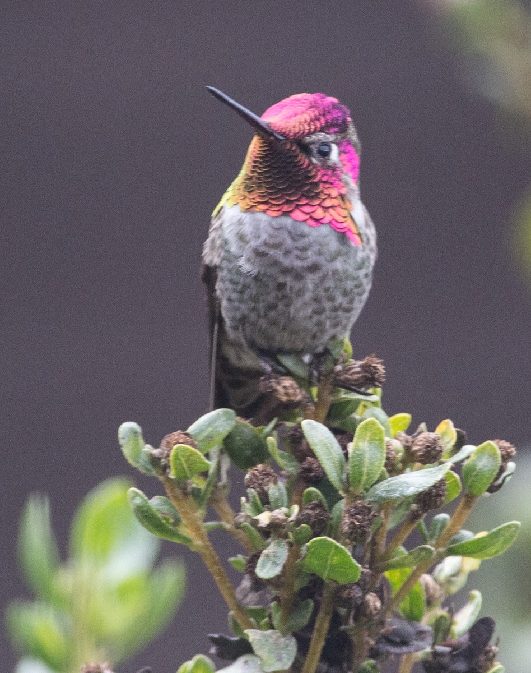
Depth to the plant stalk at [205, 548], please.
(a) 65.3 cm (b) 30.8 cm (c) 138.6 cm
(b) 30.8 cm

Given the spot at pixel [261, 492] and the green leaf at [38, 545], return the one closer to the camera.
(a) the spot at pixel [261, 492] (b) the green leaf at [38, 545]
(a) the spot at pixel [261, 492]

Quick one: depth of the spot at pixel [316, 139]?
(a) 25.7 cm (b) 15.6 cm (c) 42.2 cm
(c) 42.2 cm

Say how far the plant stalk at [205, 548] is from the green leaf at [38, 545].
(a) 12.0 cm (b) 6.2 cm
(b) 6.2 cm

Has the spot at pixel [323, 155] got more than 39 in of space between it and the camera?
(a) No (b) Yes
(a) No

